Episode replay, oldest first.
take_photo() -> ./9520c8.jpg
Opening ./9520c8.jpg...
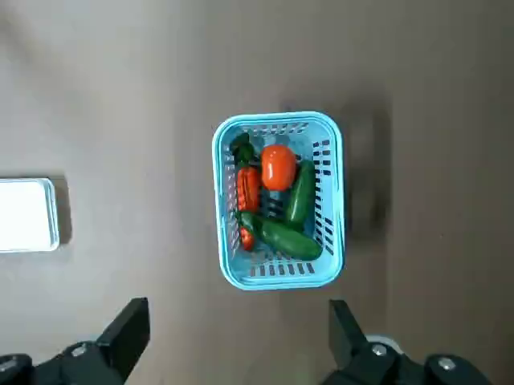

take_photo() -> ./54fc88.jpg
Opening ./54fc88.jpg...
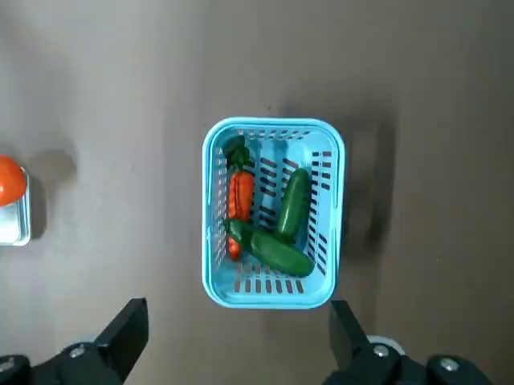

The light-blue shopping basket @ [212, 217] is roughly 199 mm across.
